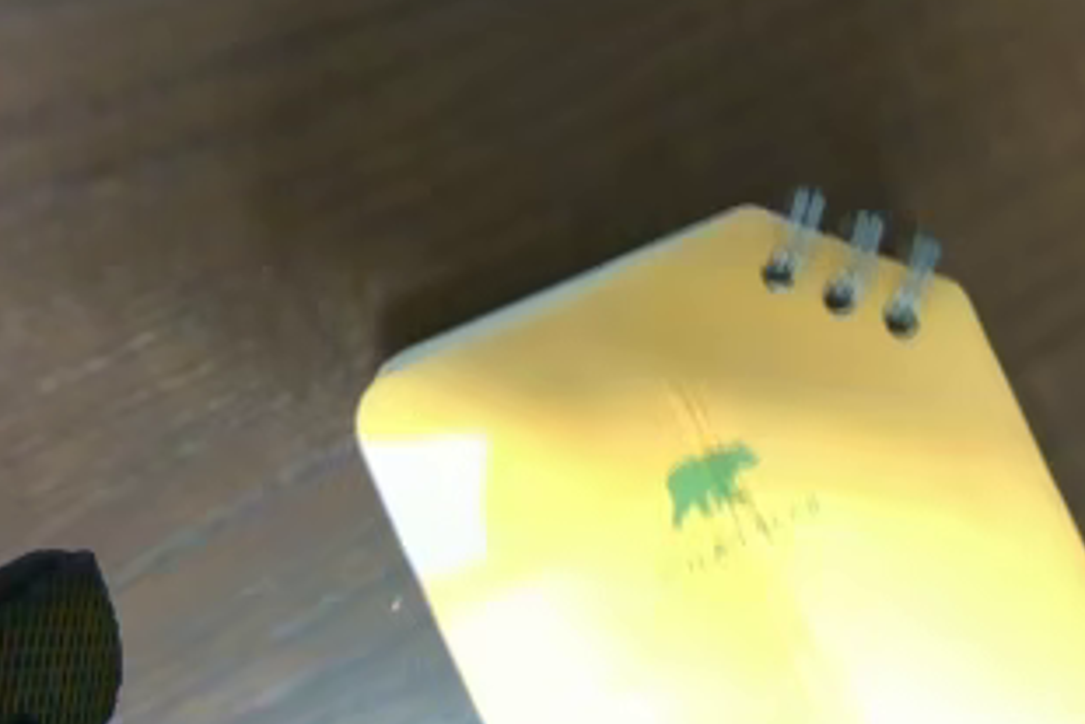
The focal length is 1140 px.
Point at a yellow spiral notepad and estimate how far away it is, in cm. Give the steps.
Position in the image: (761, 575)
Edge pixels: (462, 673), (1023, 427)
Size in the image = √((1023 - 462)² + (673 - 427)²) = 613 px
Physical size ≈ 7.8 cm
Depth = focal length · physical size / size in the image = 1140 · 7.8 / 613 = 14.5 cm
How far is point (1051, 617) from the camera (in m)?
0.144
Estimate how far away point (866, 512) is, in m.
0.145
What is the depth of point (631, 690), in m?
0.143
